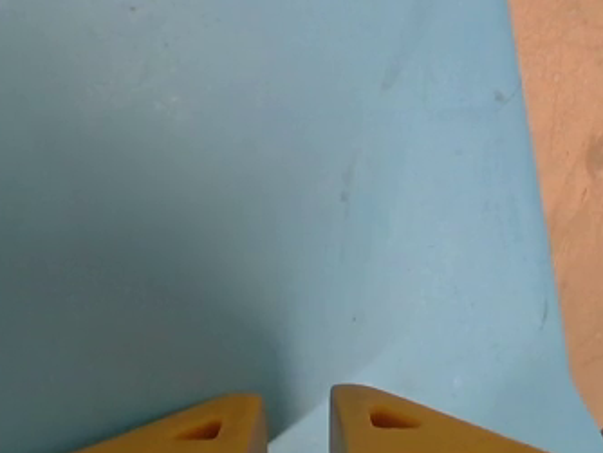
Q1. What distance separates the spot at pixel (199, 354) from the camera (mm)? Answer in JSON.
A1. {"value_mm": 83}

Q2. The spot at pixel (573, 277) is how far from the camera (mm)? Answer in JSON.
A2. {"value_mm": 276}

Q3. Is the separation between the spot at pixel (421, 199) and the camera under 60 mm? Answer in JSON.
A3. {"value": false}

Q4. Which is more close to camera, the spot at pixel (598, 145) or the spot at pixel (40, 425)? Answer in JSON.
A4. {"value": "spot at pixel (40, 425)"}

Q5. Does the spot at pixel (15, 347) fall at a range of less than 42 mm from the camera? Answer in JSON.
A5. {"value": false}

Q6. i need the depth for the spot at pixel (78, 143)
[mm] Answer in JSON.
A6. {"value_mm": 67}

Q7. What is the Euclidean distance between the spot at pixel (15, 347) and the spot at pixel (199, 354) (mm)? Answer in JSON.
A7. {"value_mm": 22}

